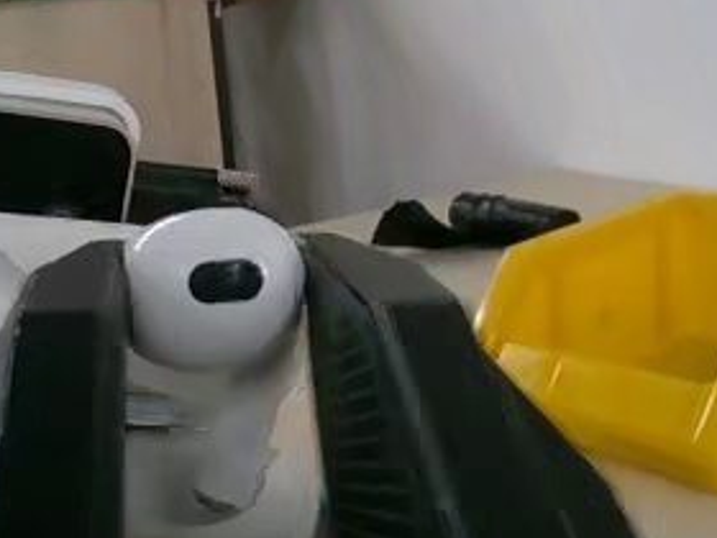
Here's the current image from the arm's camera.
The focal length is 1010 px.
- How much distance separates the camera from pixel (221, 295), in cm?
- 9.6 cm
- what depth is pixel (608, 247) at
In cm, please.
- 55.1 cm
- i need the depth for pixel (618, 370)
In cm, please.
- 44.8 cm
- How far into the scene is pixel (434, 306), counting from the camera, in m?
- 0.082 m
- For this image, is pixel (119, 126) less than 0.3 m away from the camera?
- Yes
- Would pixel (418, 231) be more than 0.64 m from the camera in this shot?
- Yes
